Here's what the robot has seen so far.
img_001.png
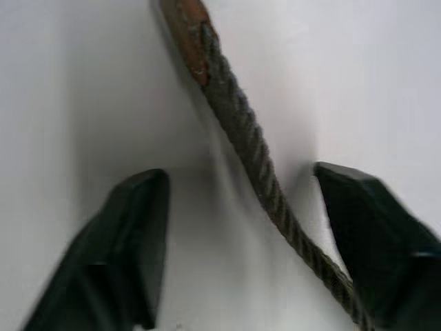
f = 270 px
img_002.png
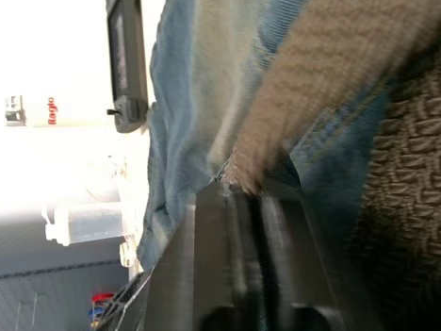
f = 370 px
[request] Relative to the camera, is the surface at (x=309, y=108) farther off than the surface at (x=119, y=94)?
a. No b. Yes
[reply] a
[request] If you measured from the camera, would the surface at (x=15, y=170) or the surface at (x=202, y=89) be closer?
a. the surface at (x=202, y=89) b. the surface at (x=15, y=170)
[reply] a
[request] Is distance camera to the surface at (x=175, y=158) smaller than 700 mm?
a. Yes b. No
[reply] a
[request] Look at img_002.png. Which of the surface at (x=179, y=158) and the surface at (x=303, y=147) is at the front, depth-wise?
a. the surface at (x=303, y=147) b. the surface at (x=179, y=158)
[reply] a
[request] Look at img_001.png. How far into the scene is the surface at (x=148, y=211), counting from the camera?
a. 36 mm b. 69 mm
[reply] b
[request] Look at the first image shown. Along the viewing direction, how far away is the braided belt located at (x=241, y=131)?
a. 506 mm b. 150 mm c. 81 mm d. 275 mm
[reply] c
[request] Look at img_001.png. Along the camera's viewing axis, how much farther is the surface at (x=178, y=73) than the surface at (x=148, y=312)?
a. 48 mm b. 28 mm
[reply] b
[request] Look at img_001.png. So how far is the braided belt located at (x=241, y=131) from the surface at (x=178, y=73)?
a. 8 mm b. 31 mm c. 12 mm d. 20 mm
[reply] b
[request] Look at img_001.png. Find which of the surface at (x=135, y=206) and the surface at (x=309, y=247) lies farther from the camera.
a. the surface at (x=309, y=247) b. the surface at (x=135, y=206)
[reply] a
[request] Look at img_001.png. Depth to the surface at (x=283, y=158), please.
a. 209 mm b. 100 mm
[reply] b
